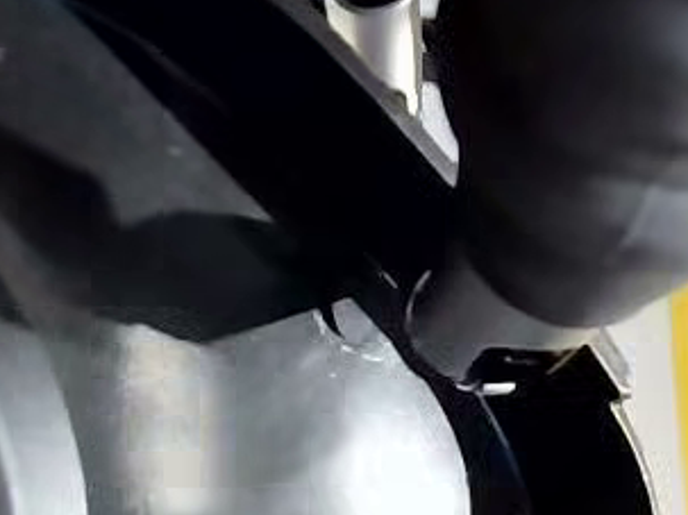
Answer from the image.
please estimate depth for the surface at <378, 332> Relative to the camera, the surface at <378, 332> sits at a depth of 16.2 cm.
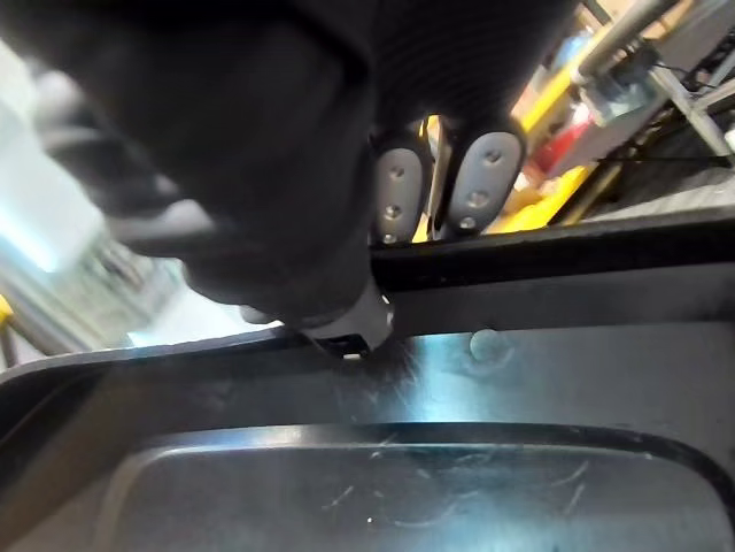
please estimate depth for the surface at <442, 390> Relative to the camera, the surface at <442, 390> sits at a depth of 12.7 cm.
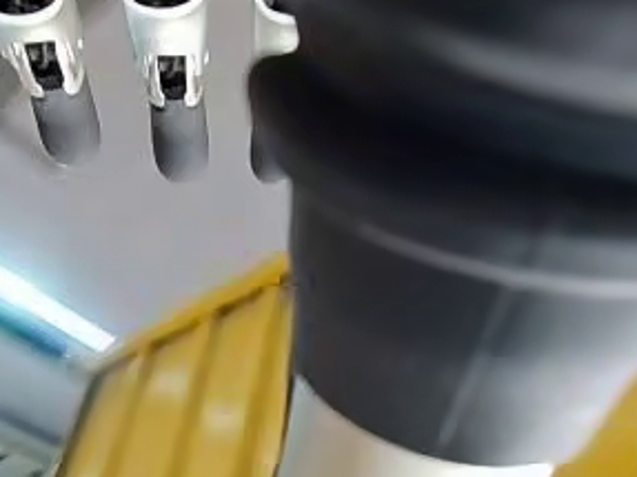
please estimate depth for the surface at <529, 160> Relative to the camera, the surface at <529, 160> sits at a depth of 9.6 cm.
